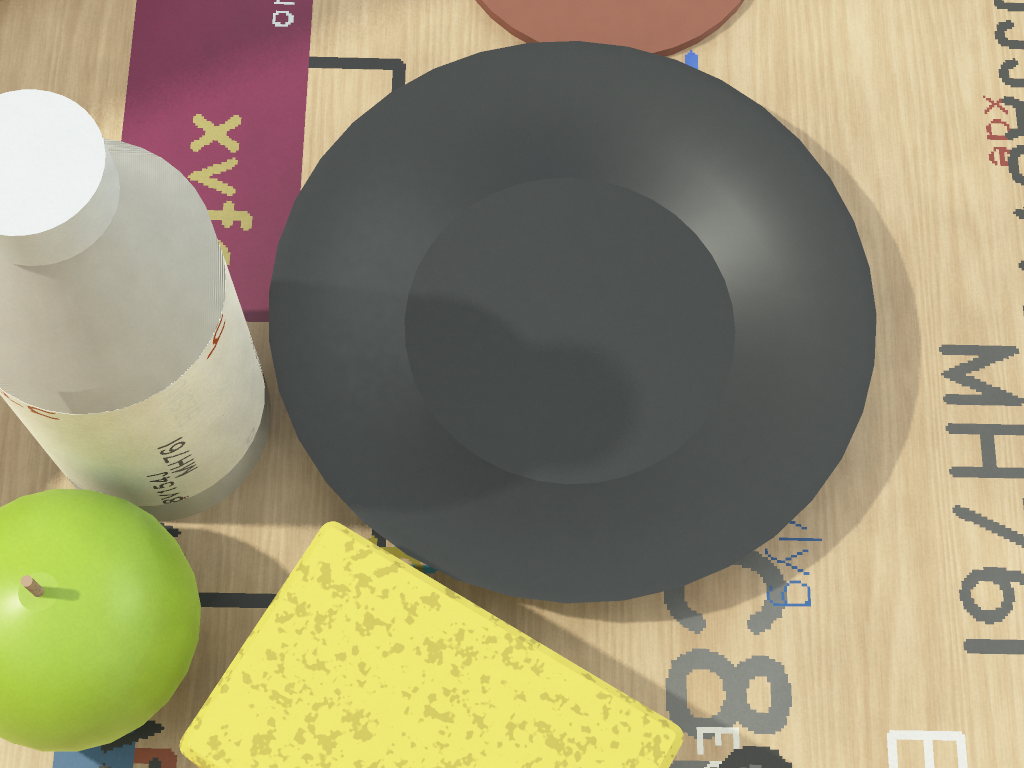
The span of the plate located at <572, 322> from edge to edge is 15.7 centimeters.
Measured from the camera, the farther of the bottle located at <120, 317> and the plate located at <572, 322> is the plate.
